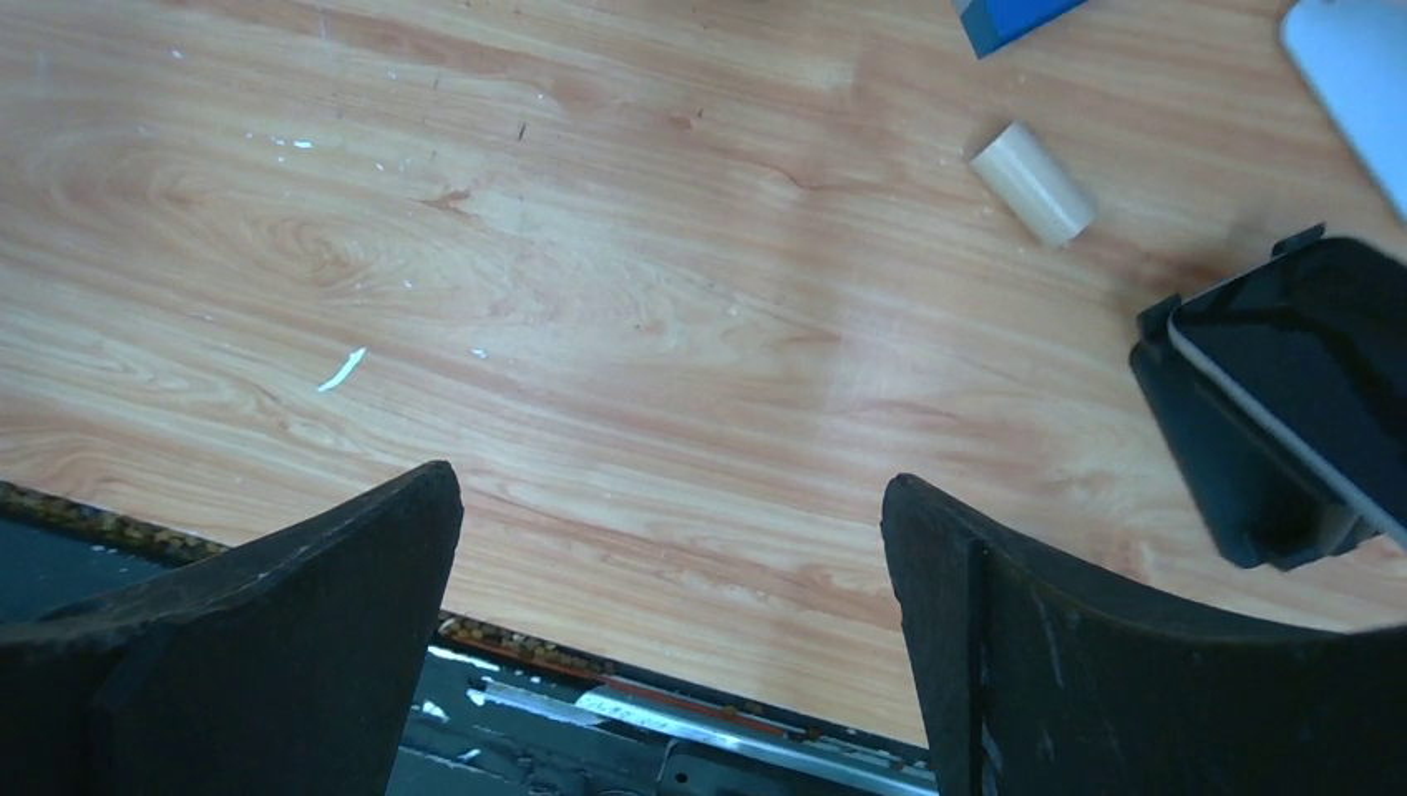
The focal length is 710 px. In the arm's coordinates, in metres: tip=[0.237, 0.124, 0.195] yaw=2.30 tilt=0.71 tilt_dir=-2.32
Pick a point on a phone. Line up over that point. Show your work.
Phone: pixel (1291, 335)
Going straight down, the gripper lands at: (718, 365)
Error right in the image ≈ 0.205 m
Error up in the image ≈ 0.019 m
Image right, in the arm's axes = (cos(yaw), sin(yaw)) = (cos(2.30), sin(2.30)) = (-0.666, 0.746)
Image up, in the arm's axes = (-sin(yaw), cos(yaw)) = (-0.746, -0.666)
Move = error right × image right + error up × image up = 0.205 × (-0.666, 0.746) + 0.019 × (-0.746, -0.666) = (-0.151, 0.140) m
New position = tip + move = (0.237, 0.124) + (-0.151, 0.140) = (0.086, 0.264) m
Distance to move = √((-0.151)² + 0.140²) = 0.206 m
Lined up before the move (within 0.02 m)? 0.206 ≥ 0.02, so no
